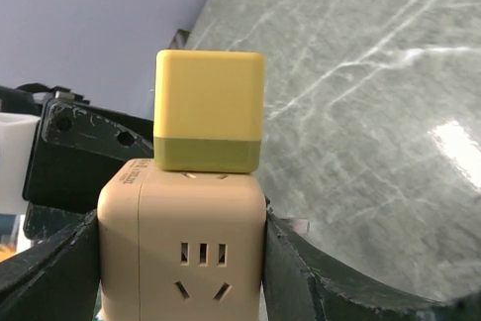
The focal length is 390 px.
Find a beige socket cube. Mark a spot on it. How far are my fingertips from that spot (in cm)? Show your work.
Where the fingertips would meet: pixel (181, 218), depth ≈ 14.9 cm
Beige socket cube: pixel (182, 239), depth ≈ 12.7 cm
Ahead = object depth - fingertip depth = 12.7 - 14.9 = -2.2 cm
Right of the fingertips ≈ 0.1 cm
Down from the fingertips ≈ 0.4 cm
Total distance = sqrt(ahead^2 + right^2 + down^2) = sqrt((-2.2)^2 + 0.1^2 + 0.4^2) = 2.2 cm
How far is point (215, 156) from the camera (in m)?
0.139
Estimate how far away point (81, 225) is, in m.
0.125
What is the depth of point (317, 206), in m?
0.346
